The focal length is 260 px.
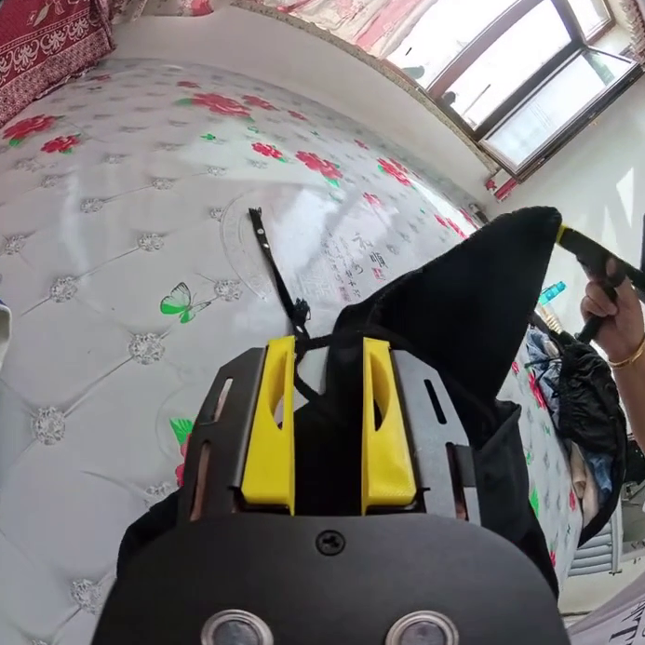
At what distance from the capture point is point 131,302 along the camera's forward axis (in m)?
0.24

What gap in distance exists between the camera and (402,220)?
76.7 cm

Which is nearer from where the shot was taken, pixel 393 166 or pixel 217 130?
pixel 217 130

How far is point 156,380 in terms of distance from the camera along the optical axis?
218 millimetres

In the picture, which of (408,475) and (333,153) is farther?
(333,153)

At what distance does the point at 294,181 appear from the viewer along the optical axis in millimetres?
562

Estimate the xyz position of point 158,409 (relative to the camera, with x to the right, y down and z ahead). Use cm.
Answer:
(-15.1, 7.6, 20.5)

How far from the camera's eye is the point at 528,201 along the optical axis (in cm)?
170.3

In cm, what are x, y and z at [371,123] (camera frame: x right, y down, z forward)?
(26.2, -114.1, 124.1)

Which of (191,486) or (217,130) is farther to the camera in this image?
(217,130)

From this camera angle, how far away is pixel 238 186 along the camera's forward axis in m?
0.45

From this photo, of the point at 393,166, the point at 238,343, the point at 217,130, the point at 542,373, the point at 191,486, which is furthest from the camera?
the point at 393,166

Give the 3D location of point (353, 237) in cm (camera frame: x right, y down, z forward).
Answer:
(6.4, -18.2, 54.3)

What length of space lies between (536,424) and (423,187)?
48.49 inches

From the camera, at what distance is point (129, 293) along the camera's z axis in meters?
0.25

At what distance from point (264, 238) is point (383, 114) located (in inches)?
54.44

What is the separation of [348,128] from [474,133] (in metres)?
1.28

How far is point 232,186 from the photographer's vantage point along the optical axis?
0.44 metres

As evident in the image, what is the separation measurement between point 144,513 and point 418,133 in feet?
6.31

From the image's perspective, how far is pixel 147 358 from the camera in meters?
0.22

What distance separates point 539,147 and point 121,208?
82.65 inches

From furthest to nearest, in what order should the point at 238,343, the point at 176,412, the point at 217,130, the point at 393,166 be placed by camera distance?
the point at 393,166 → the point at 217,130 → the point at 238,343 → the point at 176,412

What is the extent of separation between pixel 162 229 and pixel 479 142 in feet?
7.87
